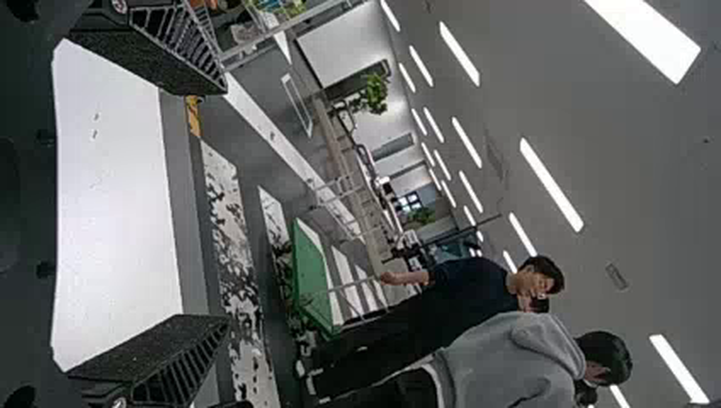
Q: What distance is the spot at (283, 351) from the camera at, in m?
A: 2.350 m.
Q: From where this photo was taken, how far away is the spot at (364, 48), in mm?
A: 7073 mm.
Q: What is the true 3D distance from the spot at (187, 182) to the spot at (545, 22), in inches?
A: 118.4 in.
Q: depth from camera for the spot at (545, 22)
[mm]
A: 3040 mm.
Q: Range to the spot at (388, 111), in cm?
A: 727.2 cm.
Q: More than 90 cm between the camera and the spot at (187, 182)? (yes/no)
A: Yes.
